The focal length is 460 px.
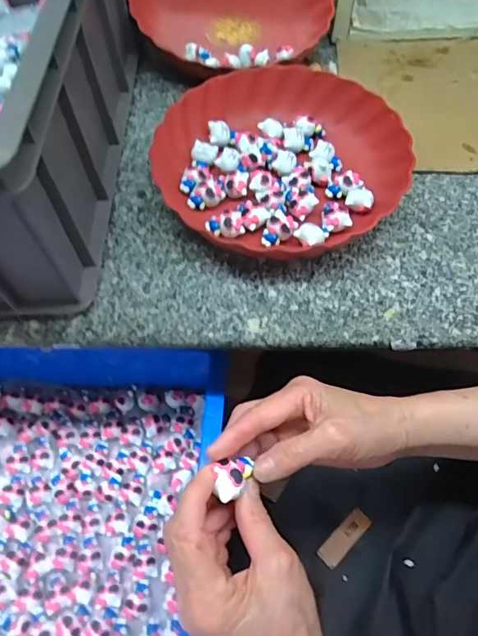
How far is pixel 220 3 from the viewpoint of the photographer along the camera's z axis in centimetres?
67.5

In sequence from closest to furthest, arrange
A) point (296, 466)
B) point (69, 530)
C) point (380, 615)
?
point (296, 466), point (380, 615), point (69, 530)

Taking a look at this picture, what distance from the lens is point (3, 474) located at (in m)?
0.547

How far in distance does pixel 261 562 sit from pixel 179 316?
207mm

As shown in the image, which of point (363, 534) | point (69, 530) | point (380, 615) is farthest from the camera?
point (69, 530)

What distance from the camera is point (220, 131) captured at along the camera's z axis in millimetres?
492

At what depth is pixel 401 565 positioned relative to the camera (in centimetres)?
39.8

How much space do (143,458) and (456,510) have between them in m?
0.328

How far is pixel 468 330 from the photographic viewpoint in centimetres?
38.7

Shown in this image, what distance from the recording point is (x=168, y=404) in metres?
0.567

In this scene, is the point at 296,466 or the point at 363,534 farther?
the point at 363,534

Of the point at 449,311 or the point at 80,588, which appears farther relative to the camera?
the point at 80,588

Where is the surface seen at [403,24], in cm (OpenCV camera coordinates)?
(22.5, -40.1, 61.4)

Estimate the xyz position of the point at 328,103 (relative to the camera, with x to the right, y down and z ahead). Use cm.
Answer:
(9.7, -23.1, 48.9)

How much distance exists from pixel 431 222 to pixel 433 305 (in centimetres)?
9.8

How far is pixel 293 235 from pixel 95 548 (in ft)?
1.251

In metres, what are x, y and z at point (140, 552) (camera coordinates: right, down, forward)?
(-0.102, 0.244, 0.494)

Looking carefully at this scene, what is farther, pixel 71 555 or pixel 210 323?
pixel 71 555

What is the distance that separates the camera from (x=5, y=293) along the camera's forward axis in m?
0.382

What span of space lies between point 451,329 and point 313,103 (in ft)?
0.938

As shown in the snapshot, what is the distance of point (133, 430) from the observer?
548 mm

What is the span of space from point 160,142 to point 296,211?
15.2cm

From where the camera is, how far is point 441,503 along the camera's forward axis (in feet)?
1.381
